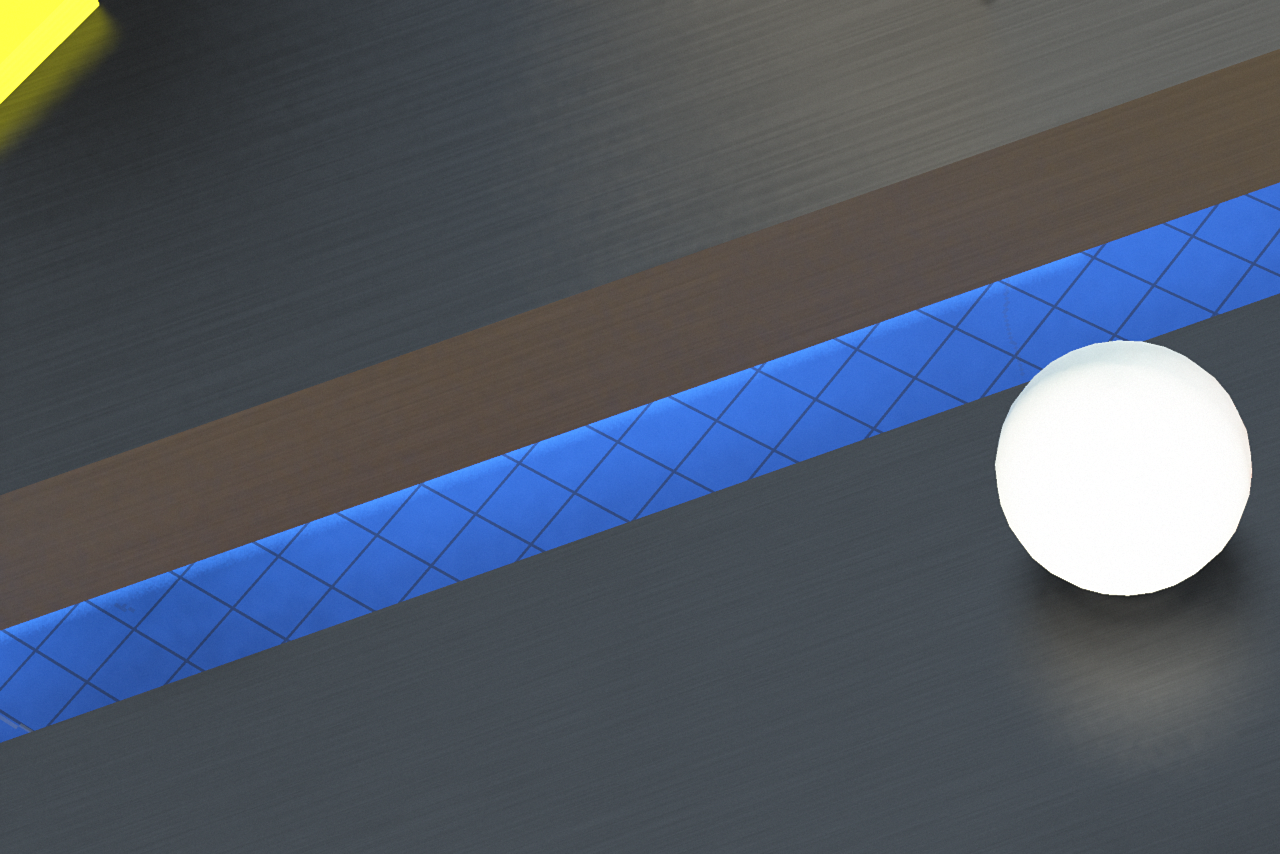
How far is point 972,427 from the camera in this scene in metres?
0.674

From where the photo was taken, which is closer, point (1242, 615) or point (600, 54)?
point (600, 54)

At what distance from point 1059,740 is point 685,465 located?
102 mm

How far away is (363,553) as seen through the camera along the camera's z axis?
0.703m

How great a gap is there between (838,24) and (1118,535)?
1.021 ft

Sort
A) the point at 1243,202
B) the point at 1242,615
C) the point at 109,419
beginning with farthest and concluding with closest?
the point at 1243,202, the point at 1242,615, the point at 109,419

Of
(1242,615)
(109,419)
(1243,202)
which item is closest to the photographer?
(109,419)

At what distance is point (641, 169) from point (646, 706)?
346 mm

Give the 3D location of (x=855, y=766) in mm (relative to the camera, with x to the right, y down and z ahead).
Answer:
(36, 57, 638)

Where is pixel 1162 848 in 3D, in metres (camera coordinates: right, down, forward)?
(0.085, 0.069, 0.618)

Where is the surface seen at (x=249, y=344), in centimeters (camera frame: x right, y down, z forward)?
(-3.2, -0.7, 31.0)

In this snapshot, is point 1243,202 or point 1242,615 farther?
point 1243,202

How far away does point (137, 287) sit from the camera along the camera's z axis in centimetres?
31.5

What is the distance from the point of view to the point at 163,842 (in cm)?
65.3

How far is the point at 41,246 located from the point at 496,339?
4.1 cm

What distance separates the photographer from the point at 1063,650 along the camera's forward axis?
0.644m

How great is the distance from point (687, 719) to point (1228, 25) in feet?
1.149

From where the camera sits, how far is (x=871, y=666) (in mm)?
649

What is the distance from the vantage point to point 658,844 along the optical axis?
63.5 centimetres

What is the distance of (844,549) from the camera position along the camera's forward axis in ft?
2.177

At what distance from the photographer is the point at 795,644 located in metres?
0.654

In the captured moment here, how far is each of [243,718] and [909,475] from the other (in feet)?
0.411
